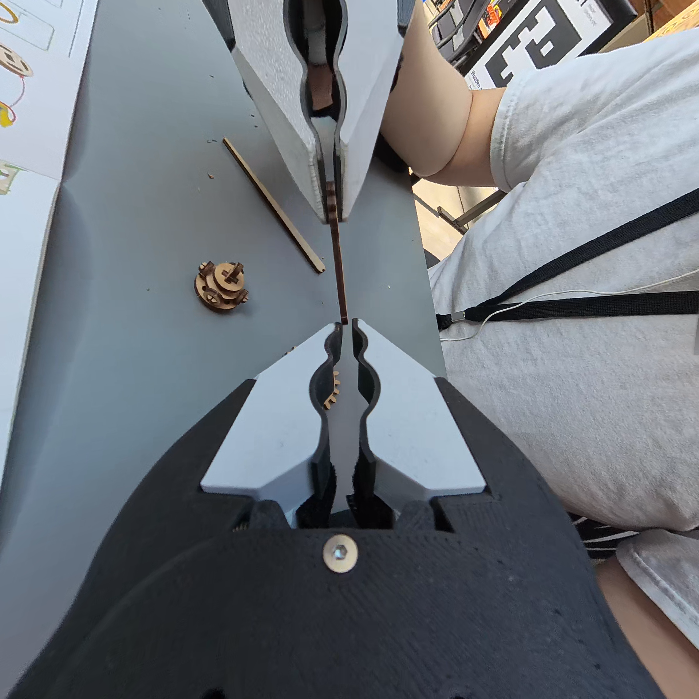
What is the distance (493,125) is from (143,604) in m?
0.415

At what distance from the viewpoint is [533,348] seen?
0.256 meters

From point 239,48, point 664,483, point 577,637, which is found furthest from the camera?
point 664,483

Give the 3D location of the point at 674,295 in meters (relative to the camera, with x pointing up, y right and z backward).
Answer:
(0.038, 0.227, -0.205)

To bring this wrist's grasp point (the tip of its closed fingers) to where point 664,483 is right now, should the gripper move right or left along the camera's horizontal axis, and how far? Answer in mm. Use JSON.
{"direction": "right", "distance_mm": 214}

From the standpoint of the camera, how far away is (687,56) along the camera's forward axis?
228 mm

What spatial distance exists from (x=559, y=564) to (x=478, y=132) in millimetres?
389

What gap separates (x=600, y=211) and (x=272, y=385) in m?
0.305

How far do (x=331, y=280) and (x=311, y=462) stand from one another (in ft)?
0.567

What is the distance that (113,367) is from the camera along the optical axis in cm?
11.8

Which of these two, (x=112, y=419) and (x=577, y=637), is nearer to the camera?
(x=577, y=637)

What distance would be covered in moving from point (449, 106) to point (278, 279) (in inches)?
10.42

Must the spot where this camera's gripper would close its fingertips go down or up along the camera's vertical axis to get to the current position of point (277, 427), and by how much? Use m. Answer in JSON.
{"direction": "down", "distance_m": 0.035}

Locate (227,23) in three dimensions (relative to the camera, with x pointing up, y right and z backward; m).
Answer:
(0.113, -0.042, -0.101)

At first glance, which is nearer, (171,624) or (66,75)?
(171,624)

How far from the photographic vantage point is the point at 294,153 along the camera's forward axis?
11.1 cm

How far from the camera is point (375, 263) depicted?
0.271 meters

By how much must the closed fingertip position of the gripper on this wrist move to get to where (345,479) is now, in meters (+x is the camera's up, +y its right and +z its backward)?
(-0.092, -0.002, -0.023)

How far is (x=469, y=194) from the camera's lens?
326.9 centimetres

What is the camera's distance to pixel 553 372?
242 millimetres

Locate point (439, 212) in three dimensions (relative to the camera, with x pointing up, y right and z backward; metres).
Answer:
(1.175, 0.774, -2.508)

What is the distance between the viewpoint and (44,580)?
0.295 ft

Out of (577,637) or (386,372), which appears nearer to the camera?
(577,637)

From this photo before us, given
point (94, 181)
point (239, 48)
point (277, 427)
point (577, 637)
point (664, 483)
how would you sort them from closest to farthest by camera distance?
point (577, 637) < point (277, 427) < point (239, 48) < point (94, 181) < point (664, 483)

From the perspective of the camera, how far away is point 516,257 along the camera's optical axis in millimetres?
280

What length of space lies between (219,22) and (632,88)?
333 mm

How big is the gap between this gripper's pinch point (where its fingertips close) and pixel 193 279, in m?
0.083
